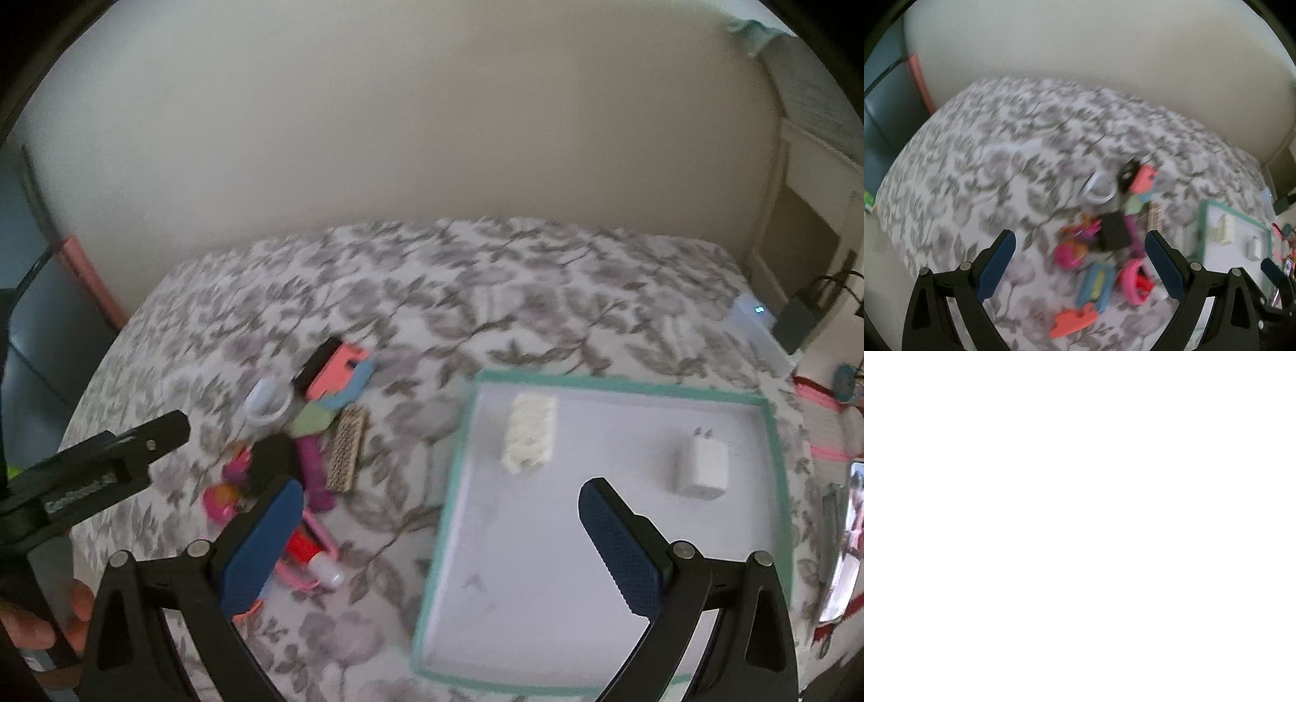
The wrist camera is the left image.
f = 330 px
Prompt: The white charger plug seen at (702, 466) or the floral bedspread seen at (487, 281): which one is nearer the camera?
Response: The white charger plug.

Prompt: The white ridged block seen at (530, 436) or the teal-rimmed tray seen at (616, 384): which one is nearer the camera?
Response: The white ridged block.

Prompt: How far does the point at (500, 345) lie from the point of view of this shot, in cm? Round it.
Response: 32 centimetres.

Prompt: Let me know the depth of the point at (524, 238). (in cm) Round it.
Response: 43 centimetres.

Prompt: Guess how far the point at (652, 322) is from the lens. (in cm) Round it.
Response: 31 centimetres.

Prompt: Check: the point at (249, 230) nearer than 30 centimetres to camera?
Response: No.

